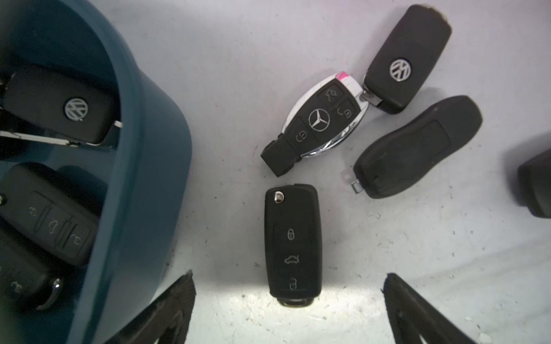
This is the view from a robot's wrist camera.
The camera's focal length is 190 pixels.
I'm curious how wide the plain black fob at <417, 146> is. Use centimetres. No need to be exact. Approximately 3 cm
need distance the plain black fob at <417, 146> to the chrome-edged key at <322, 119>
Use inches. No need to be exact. Approximately 2 in
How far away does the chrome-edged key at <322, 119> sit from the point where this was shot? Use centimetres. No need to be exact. Approximately 11 cm
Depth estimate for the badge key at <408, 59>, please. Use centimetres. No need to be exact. Approximately 11 cm
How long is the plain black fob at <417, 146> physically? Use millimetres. Approximately 78 mm
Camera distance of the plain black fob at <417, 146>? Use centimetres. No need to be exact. Approximately 11 cm
